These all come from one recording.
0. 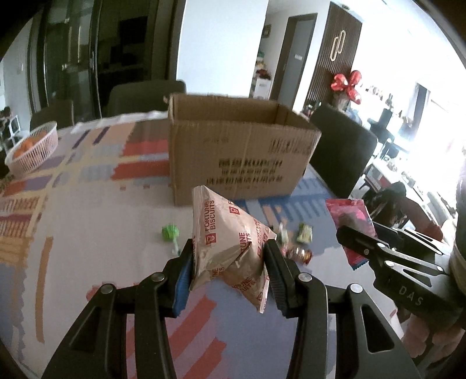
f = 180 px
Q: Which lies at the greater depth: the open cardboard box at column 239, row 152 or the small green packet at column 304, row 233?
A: small green packet
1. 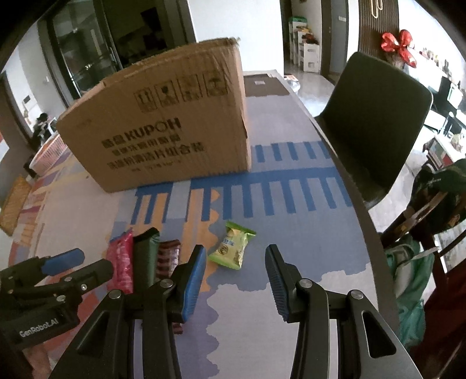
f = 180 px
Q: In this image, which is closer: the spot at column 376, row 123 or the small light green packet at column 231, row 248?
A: small light green packet at column 231, row 248
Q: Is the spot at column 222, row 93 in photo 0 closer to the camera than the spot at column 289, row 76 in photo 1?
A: Yes.
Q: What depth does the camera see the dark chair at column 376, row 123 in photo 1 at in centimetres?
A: 39.3
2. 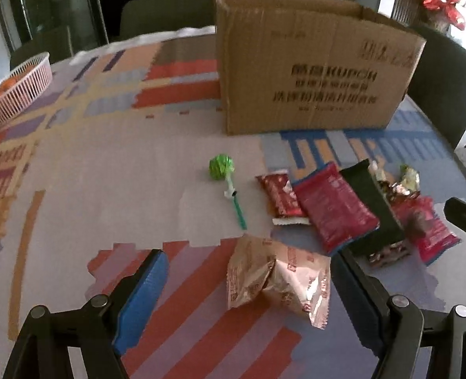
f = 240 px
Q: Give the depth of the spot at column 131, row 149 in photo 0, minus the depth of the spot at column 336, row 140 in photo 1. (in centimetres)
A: -17.6
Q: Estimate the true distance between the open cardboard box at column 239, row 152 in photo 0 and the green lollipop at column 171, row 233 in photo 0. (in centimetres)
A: 14.7
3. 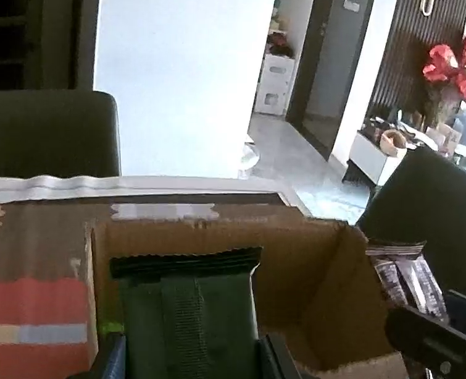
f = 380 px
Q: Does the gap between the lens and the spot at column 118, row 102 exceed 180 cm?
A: No.
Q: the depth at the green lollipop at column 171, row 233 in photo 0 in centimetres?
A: 23.6
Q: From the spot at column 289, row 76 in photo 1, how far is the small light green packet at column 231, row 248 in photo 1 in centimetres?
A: 220.2
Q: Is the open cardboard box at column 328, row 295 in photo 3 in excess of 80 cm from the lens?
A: No.
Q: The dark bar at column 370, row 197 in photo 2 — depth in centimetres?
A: 19.8
